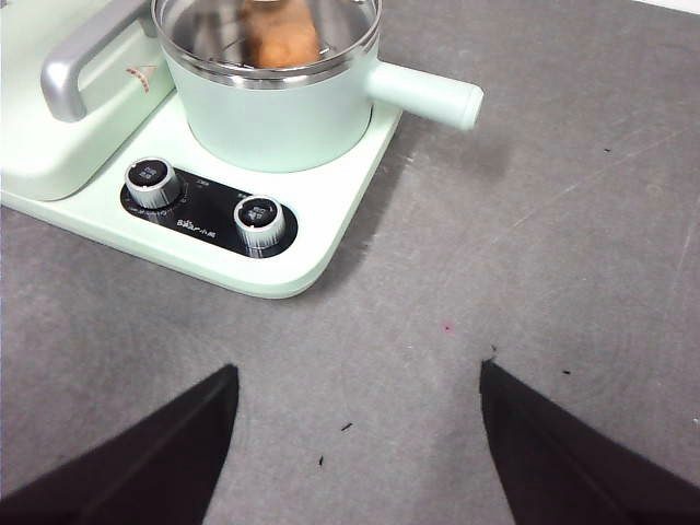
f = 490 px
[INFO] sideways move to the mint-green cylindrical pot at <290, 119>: Left: 4.7 centimeters.
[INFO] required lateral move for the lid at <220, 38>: Left.
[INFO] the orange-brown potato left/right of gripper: Left.
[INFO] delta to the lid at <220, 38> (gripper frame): Left: 10.8 centimeters, up: 9.4 centimeters and forward: 31.9 centimeters.
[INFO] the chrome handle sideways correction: Left: 19.5 centimeters.
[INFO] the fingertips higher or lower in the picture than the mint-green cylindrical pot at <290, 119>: Lower.
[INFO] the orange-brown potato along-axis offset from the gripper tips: 27.6 centimeters.
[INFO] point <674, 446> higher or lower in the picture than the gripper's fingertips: Lower.
